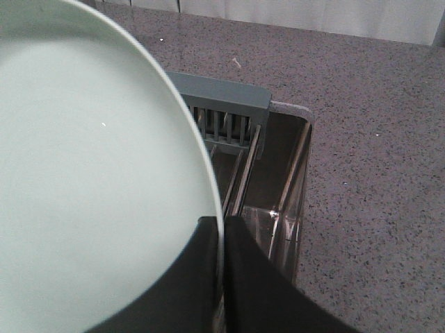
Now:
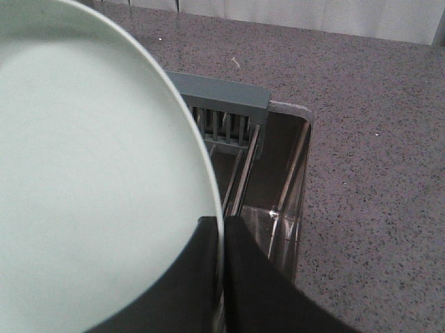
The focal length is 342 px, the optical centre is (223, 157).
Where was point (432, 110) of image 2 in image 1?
[433, 111]
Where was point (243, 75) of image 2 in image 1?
[243, 76]
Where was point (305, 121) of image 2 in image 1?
[306, 121]
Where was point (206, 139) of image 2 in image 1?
[206, 139]
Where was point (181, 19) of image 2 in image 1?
[183, 20]
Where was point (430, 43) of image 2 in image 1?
[430, 44]
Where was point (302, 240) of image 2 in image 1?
[303, 240]
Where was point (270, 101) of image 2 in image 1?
[271, 101]
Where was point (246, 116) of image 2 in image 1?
[247, 117]
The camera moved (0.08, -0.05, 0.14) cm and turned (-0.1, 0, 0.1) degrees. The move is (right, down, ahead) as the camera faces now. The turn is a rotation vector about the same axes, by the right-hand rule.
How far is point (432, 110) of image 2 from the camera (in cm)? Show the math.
Match in image 1: (433, 111)
Lens distortion: small
With the camera's turn undone = (433, 111) rotated by (0.1, 0, -0.1) degrees = (433, 110)
Parallax in x = 433 - 432 = 1 px, too small to triangulate
Estimated depth ≈ 37.0 cm
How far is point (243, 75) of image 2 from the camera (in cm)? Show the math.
Match in image 1: (243, 76)
Lens distortion: small
With the camera's turn undone = (243, 76) rotated by (0.1, 0, -0.1) degrees = (243, 75)
Parallax in x = 243 - 243 = 0 px, too small to triangulate
Estimated depth ≈ 42.6 cm
